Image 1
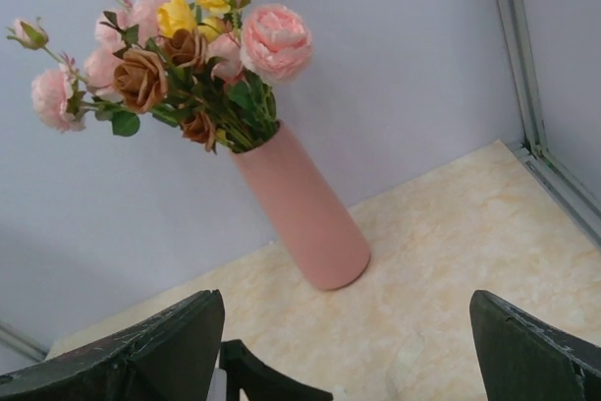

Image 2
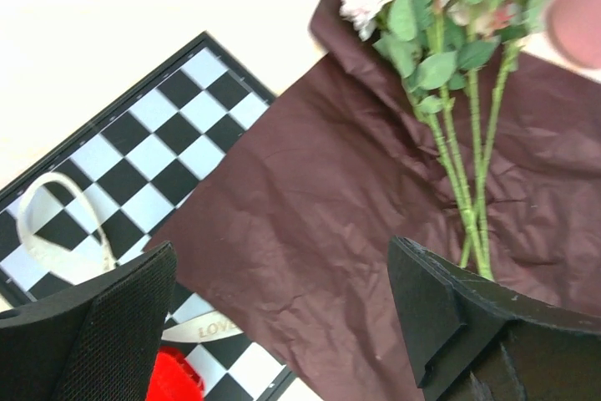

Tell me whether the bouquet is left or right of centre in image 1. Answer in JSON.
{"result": "left"}
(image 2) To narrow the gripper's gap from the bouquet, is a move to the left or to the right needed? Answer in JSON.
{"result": "right"}
